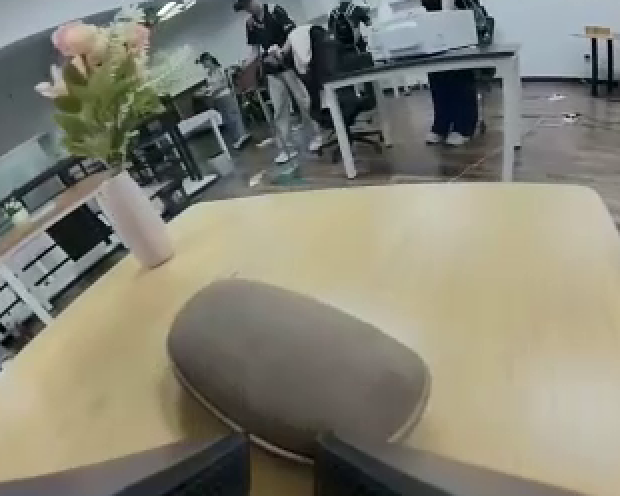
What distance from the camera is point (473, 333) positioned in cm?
17.1

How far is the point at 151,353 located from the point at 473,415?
9.80 inches

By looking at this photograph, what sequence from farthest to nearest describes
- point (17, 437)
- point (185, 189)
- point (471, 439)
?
1. point (185, 189)
2. point (17, 437)
3. point (471, 439)

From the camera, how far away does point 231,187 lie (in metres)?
3.240

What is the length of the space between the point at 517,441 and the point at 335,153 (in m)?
3.204

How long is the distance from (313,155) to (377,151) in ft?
2.422

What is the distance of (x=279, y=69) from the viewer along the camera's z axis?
105.05 inches

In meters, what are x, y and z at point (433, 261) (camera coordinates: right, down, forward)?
(0.099, 0.009, 0.238)

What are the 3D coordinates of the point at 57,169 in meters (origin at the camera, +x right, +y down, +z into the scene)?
(-2.228, -0.775, 2.171)

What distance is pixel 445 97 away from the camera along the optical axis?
2350 mm

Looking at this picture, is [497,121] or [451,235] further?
[497,121]

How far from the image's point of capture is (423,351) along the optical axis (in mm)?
172

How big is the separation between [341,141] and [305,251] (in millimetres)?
2155

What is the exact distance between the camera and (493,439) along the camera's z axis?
0.117m

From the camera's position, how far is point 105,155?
1.041 ft

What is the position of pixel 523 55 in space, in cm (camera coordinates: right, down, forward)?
(330.4, -303.8, 387.5)

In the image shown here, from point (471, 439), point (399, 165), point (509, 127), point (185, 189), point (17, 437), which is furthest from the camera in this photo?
point (185, 189)

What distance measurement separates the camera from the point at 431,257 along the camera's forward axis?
9.54 inches

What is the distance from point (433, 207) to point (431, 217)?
2.1 cm

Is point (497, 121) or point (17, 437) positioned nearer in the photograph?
point (17, 437)

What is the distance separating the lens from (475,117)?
94.41 inches

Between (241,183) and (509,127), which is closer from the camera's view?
(509,127)

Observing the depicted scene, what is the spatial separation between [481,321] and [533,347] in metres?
0.036
